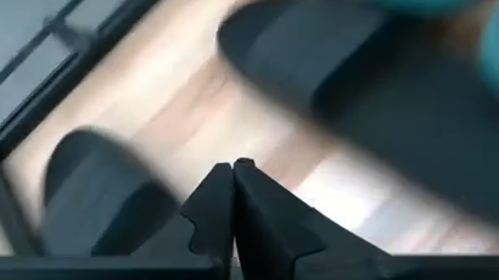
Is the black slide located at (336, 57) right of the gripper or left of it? Right
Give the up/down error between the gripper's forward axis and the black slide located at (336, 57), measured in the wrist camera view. Up 0.3 inches
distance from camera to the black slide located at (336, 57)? ~8.8 inches
